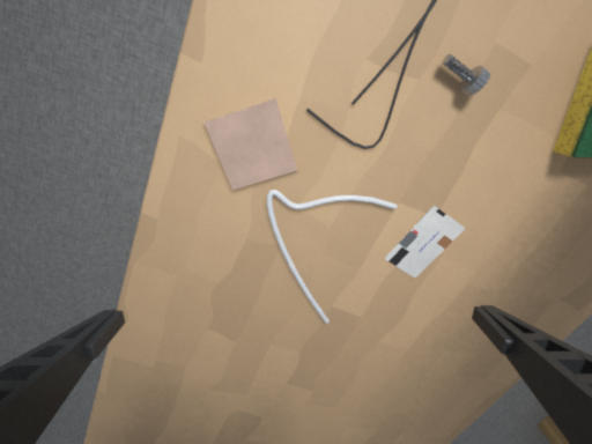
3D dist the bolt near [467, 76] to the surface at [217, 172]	25.4 centimeters
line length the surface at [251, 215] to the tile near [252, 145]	8.0 centimeters
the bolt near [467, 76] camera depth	27.3 centimeters
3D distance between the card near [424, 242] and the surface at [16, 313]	159.7 centimeters
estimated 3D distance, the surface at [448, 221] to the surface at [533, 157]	10.8 centimeters
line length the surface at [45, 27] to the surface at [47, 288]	91.9 centimeters
